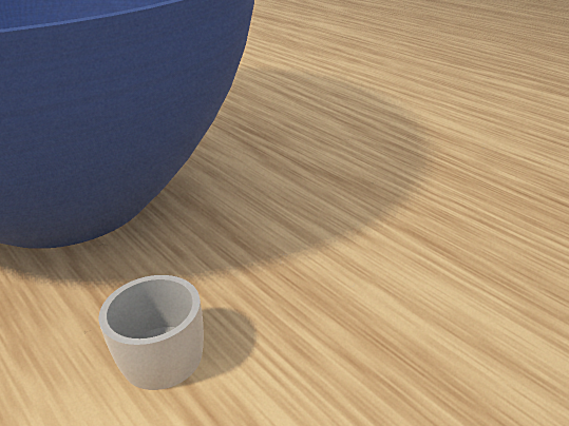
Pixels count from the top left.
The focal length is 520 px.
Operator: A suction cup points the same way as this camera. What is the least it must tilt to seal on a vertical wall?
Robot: ~34 degrees.
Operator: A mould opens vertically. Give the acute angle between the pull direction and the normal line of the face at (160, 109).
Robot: ~67 degrees.
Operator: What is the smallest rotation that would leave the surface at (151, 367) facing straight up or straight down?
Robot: ~86 degrees.
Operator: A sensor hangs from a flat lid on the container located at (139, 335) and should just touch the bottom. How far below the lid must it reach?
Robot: ~0.027m.
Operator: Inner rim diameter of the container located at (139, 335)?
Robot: ~0.034m.
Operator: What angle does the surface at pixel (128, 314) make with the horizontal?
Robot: ~87 degrees.
